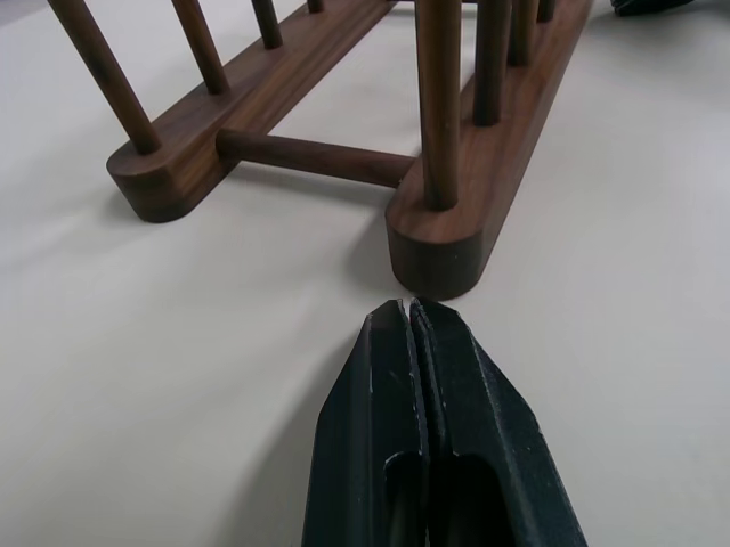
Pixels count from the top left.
The scene depth at point x=412, y=421 is 60 mm.
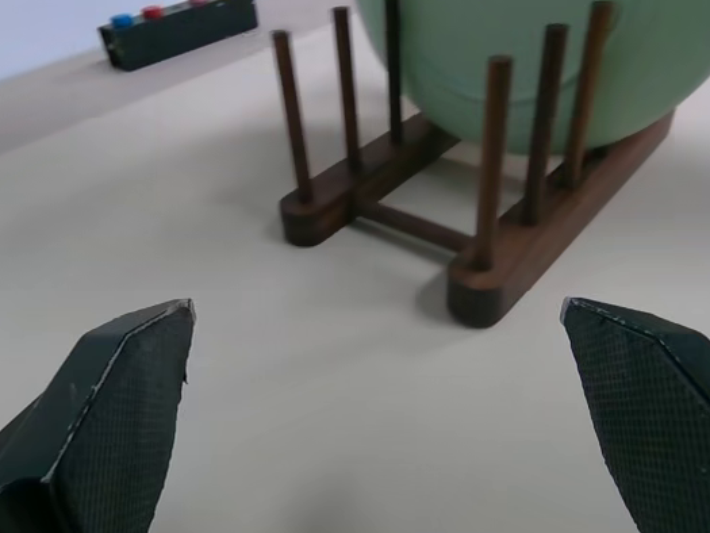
The scene depth at point x=664, y=513 is 75 mm.
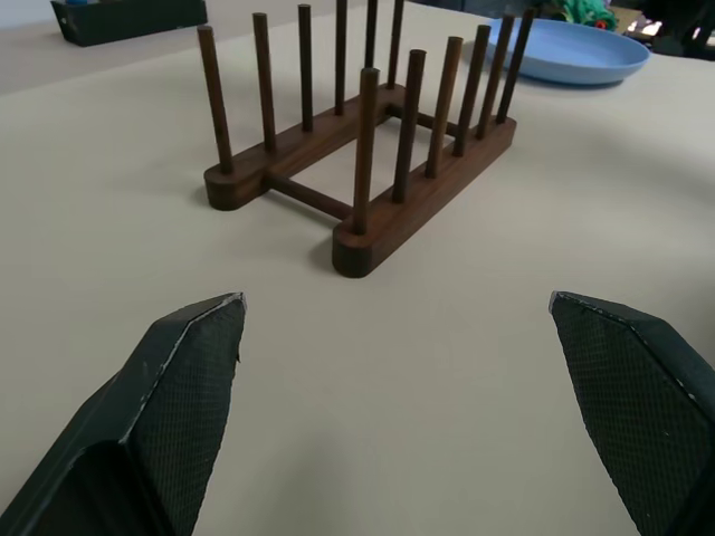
The scene depth at point x=186, y=341 is 72 mm.
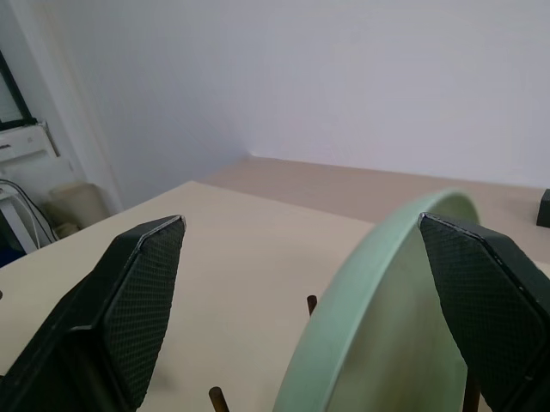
The scene depth at point x=369, y=296 is 89 mm.
